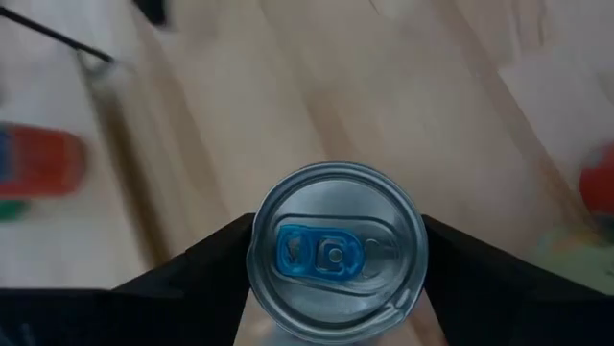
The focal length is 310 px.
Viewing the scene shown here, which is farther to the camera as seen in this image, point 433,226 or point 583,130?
point 583,130

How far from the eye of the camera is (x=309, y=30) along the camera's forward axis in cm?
27.8

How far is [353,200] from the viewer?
0.09m

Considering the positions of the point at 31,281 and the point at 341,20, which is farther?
the point at 31,281

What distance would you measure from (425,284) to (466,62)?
20.4cm

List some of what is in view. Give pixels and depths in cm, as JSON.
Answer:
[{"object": "blue can", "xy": [336, 252], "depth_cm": 8.6}]

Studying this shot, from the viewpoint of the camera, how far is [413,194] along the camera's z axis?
0.24 m

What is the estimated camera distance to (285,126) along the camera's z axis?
282mm

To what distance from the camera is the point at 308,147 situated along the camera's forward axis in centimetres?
27.4

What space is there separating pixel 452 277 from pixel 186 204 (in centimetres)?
28.3

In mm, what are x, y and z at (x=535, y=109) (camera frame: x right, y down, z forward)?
(162, -48, 220)

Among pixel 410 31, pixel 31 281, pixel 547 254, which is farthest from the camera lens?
pixel 31 281

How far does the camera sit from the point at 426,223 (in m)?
0.10

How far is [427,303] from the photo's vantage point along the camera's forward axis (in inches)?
9.35

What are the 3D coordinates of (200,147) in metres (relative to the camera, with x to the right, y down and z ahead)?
(-0.108, -0.029, 0.311)

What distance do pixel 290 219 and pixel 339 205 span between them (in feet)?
0.05

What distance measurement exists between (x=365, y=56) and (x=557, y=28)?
0.14 meters

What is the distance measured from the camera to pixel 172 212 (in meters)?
0.32
